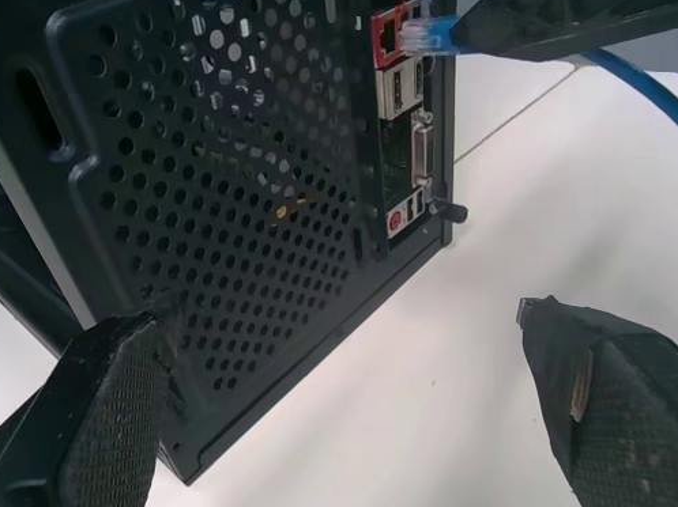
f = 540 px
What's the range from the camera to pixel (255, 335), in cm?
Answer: about 20.1 centimetres
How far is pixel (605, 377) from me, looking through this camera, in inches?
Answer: about 3.0 inches
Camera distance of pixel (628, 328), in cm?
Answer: about 7.8 centimetres
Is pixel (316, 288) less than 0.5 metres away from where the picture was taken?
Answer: yes
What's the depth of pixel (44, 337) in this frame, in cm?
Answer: about 27.8 centimetres
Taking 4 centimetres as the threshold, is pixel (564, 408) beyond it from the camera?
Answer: yes
